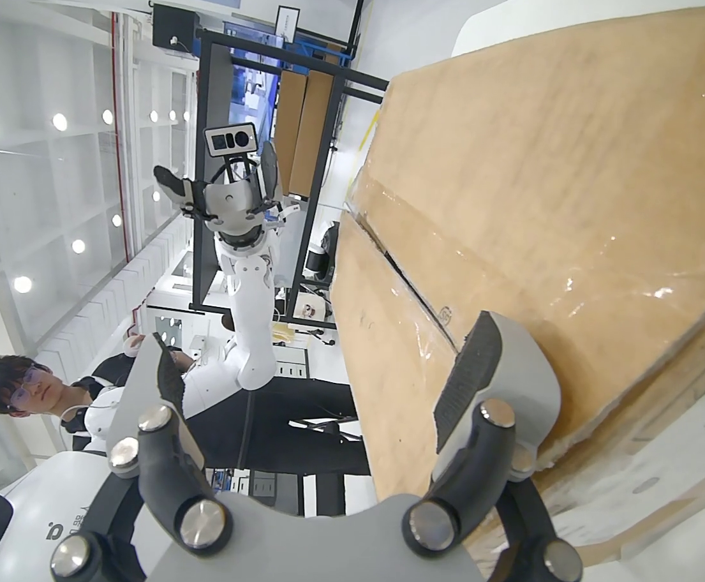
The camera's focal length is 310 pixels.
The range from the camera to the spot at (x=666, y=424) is 8.1 cm.
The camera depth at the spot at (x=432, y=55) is 198.0 cm.
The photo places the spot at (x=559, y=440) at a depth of 8.7 cm.
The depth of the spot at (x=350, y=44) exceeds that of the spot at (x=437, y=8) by 179.1 cm.
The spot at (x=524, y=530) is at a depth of 6.9 cm.
